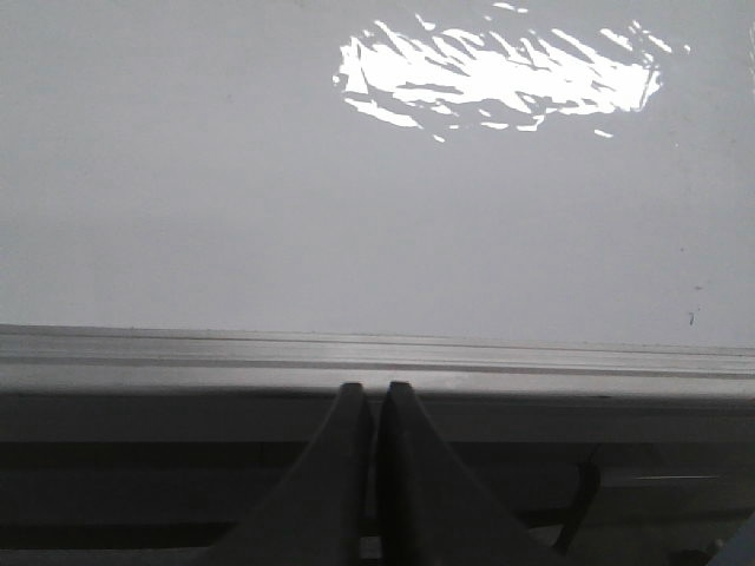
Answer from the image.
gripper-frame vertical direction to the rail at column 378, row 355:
down
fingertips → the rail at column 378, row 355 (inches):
2.6
